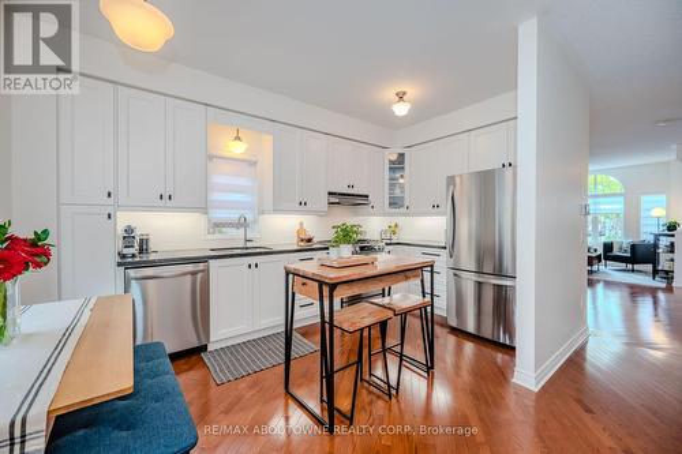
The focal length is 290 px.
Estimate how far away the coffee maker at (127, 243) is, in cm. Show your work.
Endpoints: (130, 224), (126, 258)
Actual size ~ 31.5 cm
Size in pixels = sqrt((130 - 126)**2 + (258 - 224)**2) = 34 px
Distance from the camera = focal length * actual size / size in pixels = 290 * 31.5 / 34 = 268.7 cm
